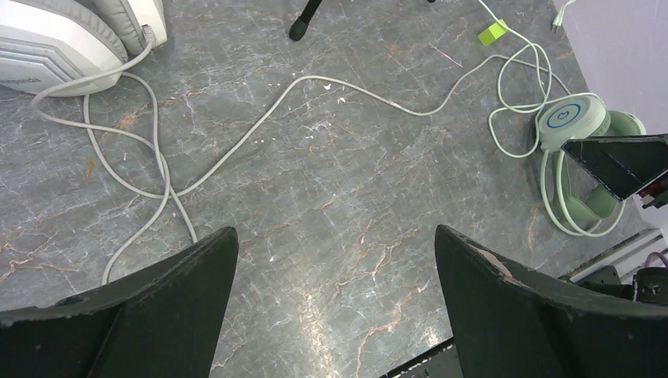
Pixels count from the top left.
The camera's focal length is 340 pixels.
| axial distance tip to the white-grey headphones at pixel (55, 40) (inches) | 6.4 |
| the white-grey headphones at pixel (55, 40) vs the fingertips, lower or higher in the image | higher |
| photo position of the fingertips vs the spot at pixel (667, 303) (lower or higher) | higher |
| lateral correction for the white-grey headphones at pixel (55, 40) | left |
